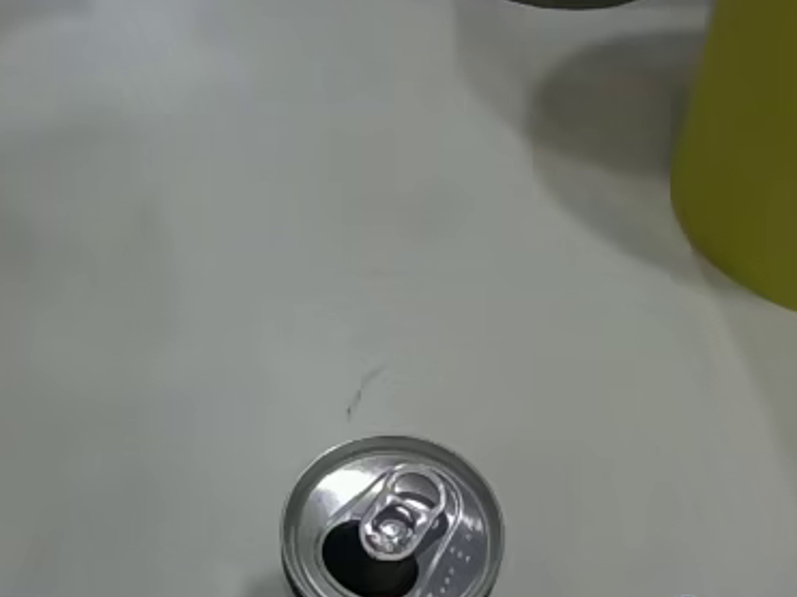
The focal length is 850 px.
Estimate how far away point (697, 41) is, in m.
0.505
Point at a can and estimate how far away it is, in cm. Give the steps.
Pixel: (387, 572)
Edges: (291, 593), (488, 593)
Apparent size = 488 − 291 = 197 px
Physical size ≈ 4.4 cm
Distance = focal length × physical size ÷ apparent size = 850 × 4.4 ÷ 197 = 19.0 cm
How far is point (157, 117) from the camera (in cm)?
45.1
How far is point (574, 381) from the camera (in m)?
0.351
